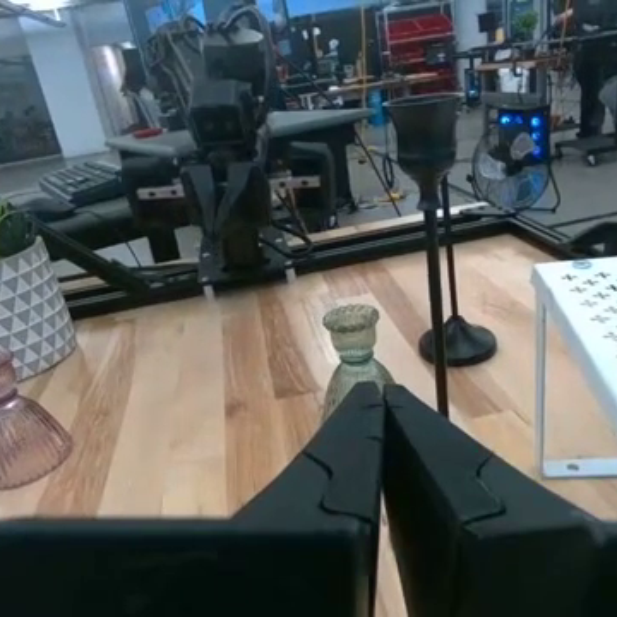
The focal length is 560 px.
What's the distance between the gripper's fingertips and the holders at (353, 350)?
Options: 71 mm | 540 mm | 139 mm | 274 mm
274 mm
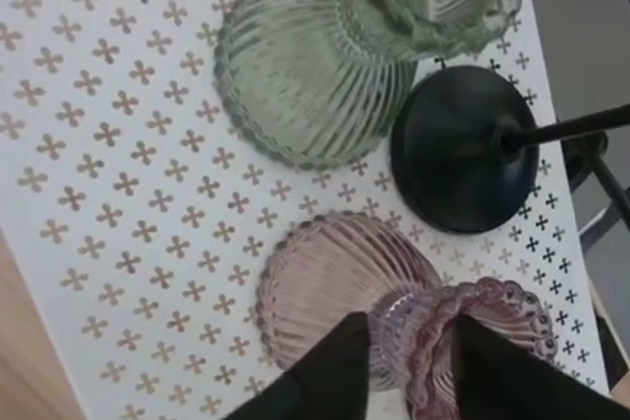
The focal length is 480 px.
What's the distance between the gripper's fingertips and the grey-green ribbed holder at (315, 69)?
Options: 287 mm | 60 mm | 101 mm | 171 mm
101 mm
